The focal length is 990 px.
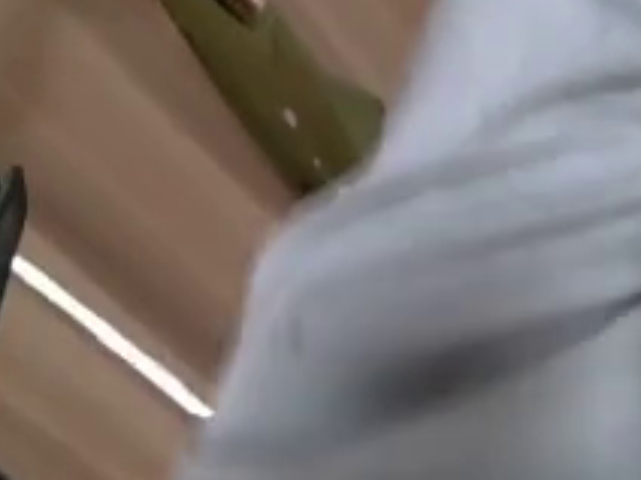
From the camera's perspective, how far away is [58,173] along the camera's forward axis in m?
0.812

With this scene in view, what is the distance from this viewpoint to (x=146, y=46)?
2.697 ft

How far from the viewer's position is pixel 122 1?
794 millimetres

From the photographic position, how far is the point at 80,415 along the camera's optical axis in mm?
911

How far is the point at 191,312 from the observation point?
0.933 meters

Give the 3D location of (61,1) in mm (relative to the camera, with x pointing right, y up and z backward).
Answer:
(-202, 188, -763)

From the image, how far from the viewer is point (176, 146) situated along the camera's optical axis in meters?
0.872

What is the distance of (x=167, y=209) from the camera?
88.5 cm

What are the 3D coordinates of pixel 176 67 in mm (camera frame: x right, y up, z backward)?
(-123, 149, -842)

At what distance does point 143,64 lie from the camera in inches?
32.47

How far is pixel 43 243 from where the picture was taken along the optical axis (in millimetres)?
828
